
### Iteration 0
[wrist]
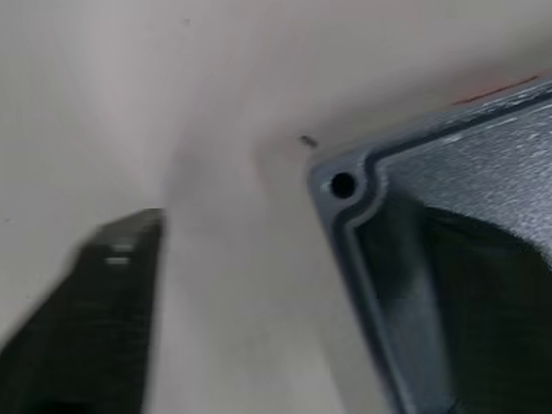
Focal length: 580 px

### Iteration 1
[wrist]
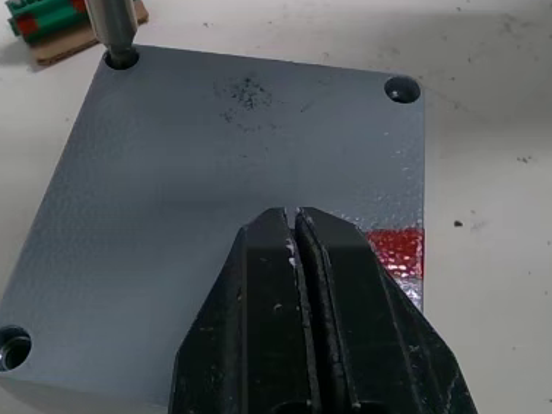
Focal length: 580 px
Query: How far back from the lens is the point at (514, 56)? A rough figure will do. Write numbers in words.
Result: Eight inches.

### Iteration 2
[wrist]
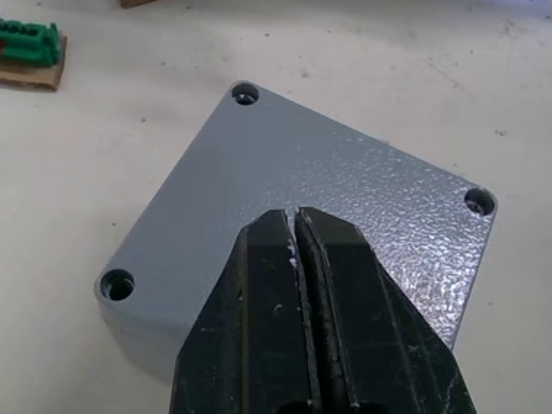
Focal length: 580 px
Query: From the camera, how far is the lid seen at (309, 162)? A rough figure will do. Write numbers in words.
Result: Six inches.
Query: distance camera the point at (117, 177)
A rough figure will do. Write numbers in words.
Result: Eight inches.
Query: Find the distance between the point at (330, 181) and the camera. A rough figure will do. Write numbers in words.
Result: Six inches.
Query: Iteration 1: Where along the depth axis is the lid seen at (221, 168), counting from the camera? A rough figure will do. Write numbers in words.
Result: Four inches.
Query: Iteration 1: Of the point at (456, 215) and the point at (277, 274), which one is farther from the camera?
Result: The point at (456, 215).
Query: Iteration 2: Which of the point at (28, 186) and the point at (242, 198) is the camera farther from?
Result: The point at (28, 186).
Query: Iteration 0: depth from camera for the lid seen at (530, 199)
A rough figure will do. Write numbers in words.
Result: Four inches.
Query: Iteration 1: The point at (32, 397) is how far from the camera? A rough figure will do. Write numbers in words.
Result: Four inches.
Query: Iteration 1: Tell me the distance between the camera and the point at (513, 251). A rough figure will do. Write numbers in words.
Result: Seven inches.
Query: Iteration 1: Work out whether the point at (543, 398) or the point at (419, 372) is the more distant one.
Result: The point at (543, 398).
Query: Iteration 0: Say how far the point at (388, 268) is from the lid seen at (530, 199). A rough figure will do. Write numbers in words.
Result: One inch.
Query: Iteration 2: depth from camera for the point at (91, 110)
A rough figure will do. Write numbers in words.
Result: Eight inches.
